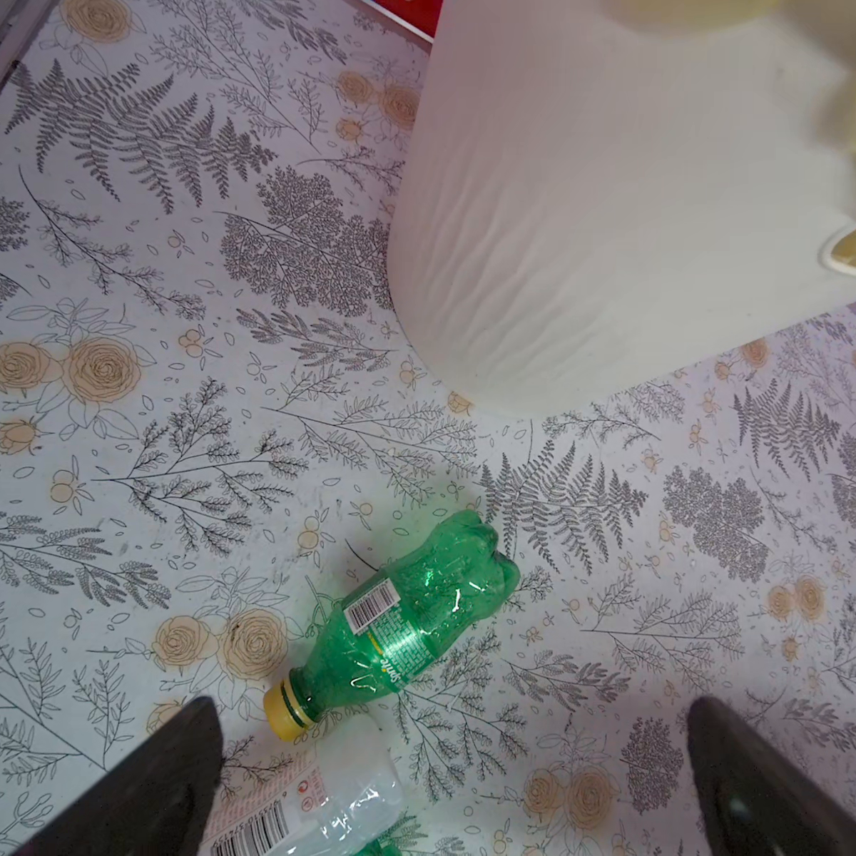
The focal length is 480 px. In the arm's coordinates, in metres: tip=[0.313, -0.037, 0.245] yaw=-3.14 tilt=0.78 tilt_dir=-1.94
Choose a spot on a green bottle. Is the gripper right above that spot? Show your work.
Green bottle: pixel (395, 625)
Spot straight below the gripper: (339, 633)
Error right in the picture ≈ 0.028 m
Error up in the picture ≈ 0.004 m
Picture right, in the arm's axes = (cos(yaw), sin(yaw)) = (cos(-3.14), sin(-3.14)) = (-1.000, -0.002)
Picture up, in the arm's axes = (-sin(yaw), cos(yaw)) = (0.002, -1.000)
Move = error right * picture right + error up * picture up = 0.028 * (-1.000, -0.002) + 0.004 * (0.002, -1.000) = (-0.028, -0.004) m
Goal = tip + move = (0.313, -0.037) + (-0.028, -0.004) = (0.285, -0.041) m
Distance to move = sqrt((-0.028)^2 + (-0.004)^2) = 0.028 m
Lined up (within 0.02 m)? 0.028 >= 0.02, so no
